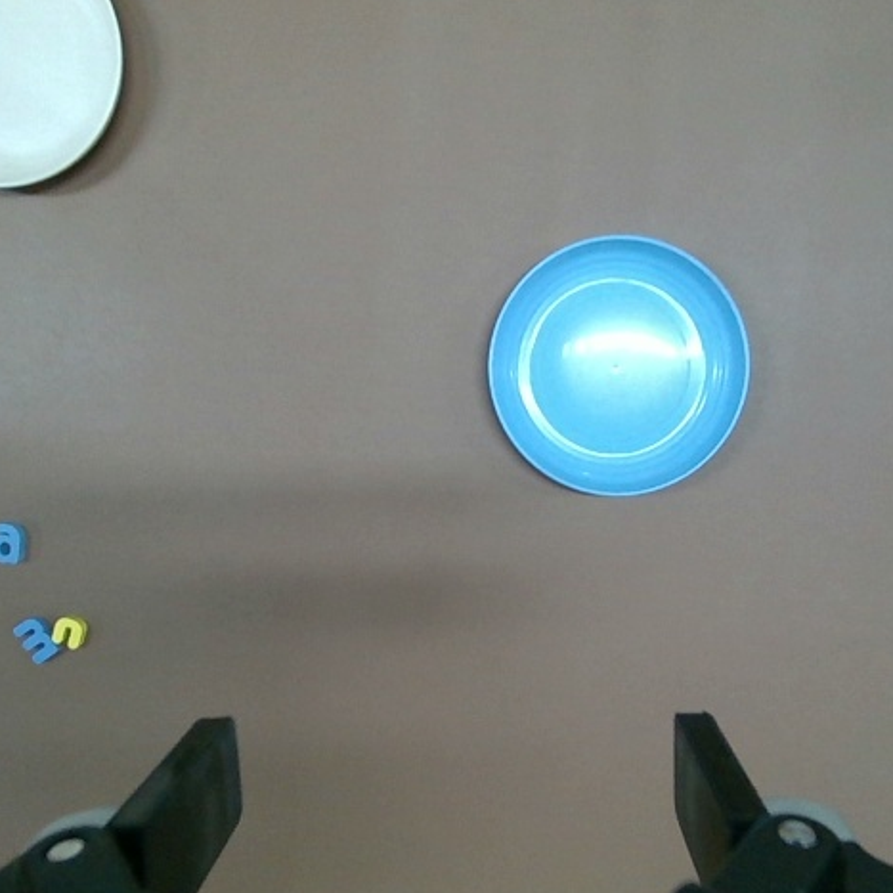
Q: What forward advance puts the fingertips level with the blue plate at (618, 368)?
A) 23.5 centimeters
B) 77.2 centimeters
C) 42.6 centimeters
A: C
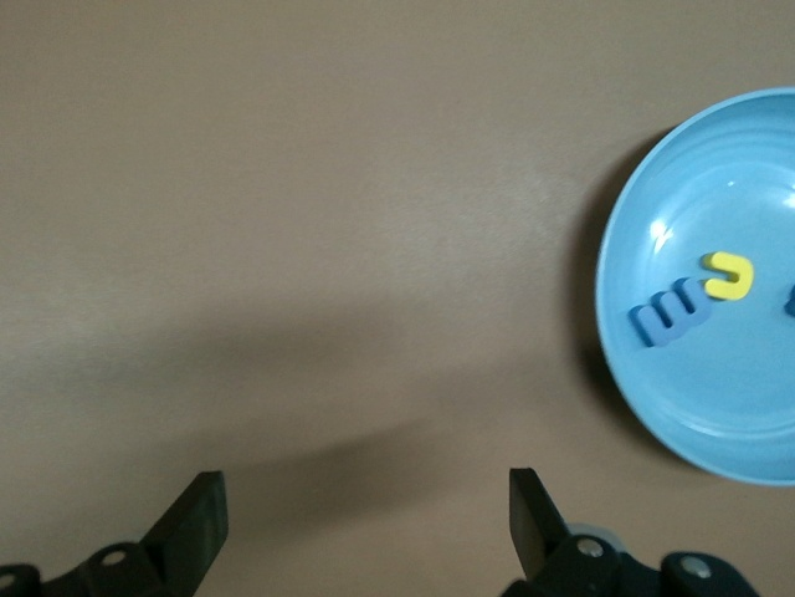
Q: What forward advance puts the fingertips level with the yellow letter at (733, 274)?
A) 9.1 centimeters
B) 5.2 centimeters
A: A
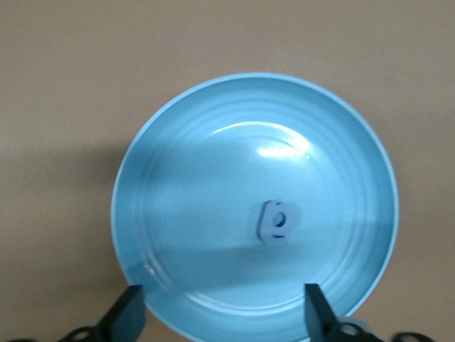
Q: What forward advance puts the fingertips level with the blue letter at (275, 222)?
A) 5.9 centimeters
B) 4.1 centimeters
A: A
